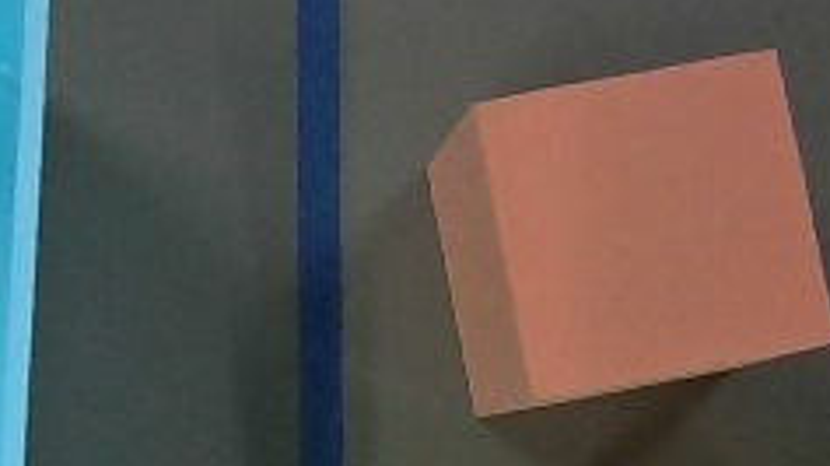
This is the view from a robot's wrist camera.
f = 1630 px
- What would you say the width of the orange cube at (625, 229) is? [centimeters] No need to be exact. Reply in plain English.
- The physical width of the orange cube at (625, 229) comes out to 8 centimeters.
